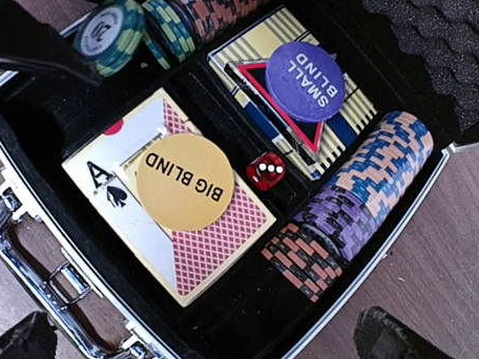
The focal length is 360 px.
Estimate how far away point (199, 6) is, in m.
0.18
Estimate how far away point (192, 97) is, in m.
0.20
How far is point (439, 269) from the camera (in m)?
0.21
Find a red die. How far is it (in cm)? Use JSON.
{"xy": [265, 171], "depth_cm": 18.7}
